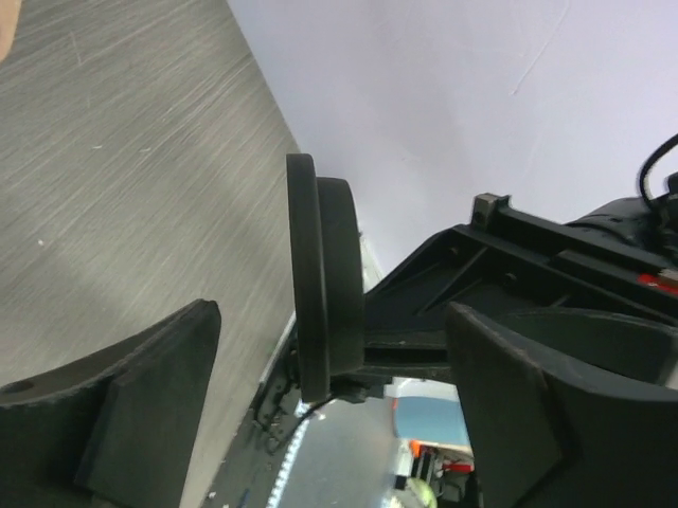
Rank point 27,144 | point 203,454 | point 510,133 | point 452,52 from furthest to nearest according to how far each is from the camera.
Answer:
point 510,133, point 452,52, point 203,454, point 27,144

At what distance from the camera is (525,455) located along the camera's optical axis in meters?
0.081

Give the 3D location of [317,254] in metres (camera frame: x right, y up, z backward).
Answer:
(-0.006, 0.000, -0.115)

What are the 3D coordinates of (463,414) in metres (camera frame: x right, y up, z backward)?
(0.036, -0.046, -0.119)

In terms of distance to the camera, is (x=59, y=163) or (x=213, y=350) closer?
(x=213, y=350)

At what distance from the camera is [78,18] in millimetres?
346

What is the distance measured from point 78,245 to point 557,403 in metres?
0.365

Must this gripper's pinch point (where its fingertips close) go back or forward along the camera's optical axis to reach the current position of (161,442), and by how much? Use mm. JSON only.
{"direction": "back", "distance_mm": 55}

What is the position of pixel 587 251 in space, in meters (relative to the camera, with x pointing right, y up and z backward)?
(0.102, 0.002, -0.170)

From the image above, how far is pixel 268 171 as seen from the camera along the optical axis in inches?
22.29

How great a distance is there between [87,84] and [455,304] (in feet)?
1.207

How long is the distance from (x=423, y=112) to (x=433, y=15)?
12.7cm

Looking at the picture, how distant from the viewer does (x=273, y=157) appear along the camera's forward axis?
1.906 ft

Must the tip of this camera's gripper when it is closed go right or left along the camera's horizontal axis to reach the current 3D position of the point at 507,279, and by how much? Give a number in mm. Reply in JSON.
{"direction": "right", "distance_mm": 76}

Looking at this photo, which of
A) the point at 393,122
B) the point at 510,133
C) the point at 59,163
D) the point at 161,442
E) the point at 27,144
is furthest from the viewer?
the point at 393,122

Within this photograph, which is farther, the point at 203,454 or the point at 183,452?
the point at 203,454

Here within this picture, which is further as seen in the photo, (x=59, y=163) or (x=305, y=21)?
(x=305, y=21)

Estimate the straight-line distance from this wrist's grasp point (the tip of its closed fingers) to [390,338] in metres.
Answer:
0.029

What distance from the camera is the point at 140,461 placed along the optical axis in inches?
3.32

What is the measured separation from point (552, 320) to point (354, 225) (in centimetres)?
8.3

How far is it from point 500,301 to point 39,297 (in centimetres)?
32.0

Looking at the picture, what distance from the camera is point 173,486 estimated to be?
101 millimetres

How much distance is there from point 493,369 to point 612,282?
0.088 metres

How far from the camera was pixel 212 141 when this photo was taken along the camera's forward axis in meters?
0.476

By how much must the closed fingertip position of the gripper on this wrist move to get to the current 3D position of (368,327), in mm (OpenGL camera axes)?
(14, -10, -13)

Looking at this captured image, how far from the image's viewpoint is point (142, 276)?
0.385 metres

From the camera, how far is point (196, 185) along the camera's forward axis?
17.72 inches
